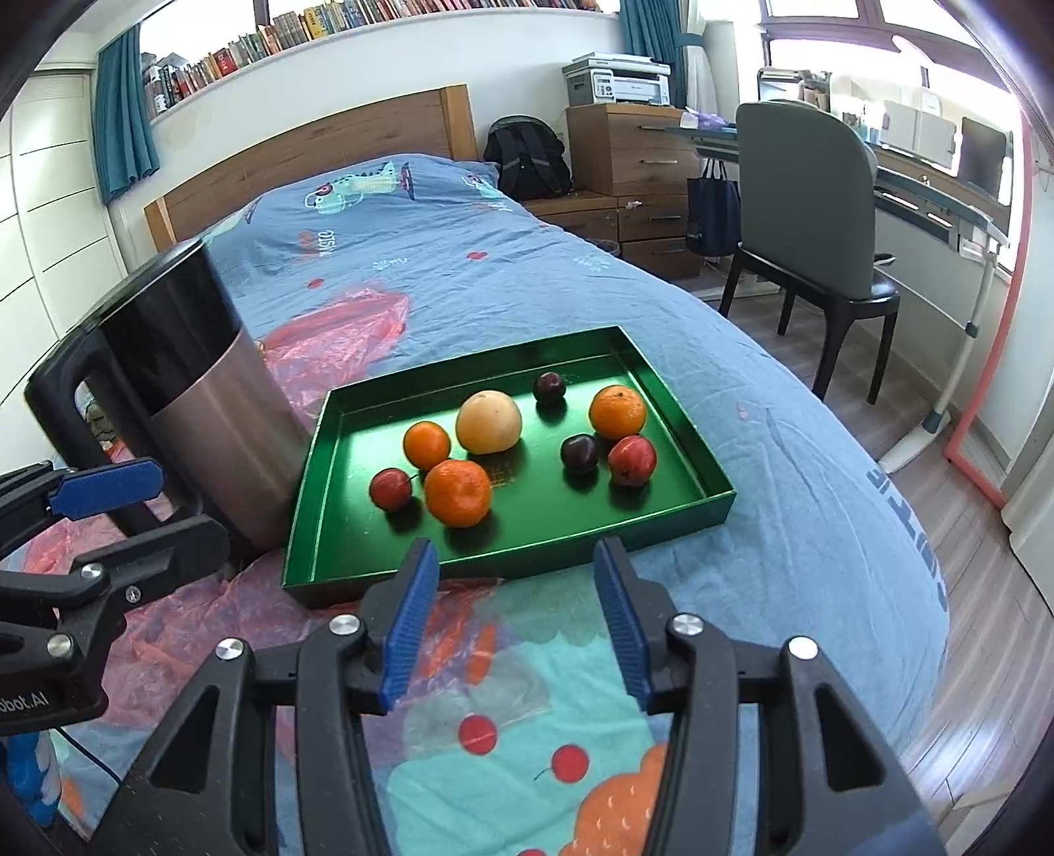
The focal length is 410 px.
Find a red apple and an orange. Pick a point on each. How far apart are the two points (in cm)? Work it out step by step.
Red apple: pixel (631, 461), depth: about 26.3 cm
Orange: pixel (455, 486), depth: about 25.6 cm
Difference in the image plane: about 11.6 cm
Depth difference = 26.3 - 25.6 = 0.7 cm
Total distance = sqrt(difference in the image plane^2 + depth difference^2) = sqrt(11.6^2 + 0.7^2) = 11.6 cm
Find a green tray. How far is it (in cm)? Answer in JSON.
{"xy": [547, 518], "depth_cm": 27.1}
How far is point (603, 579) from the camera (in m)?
0.108
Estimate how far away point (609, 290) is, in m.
0.518
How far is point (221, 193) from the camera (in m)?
1.163
